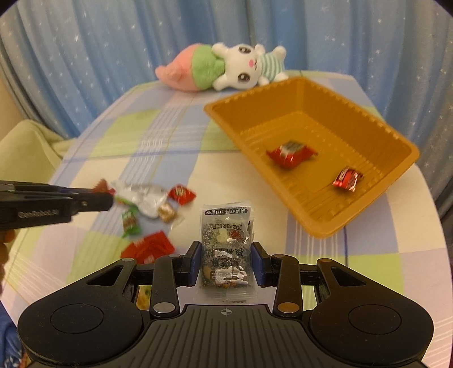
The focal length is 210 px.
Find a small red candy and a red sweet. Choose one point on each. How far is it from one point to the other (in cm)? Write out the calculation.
Small red candy: pixel (290, 153), depth ≈ 27.0 cm
Red sweet: pixel (178, 193), depth ≈ 28.7 cm
Gap across the image ≈ 16.0 cm
Depth gap = 28.7 − 27.0 = 1.7 cm
Distance = √(gap across the image² + depth gap²) = √(16.0² + 1.7²) = 16.1 cm
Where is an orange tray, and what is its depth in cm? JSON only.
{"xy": [260, 119], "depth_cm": 36.5}
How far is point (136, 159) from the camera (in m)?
0.384
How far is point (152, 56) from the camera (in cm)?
65.5
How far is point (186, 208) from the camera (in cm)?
28.8
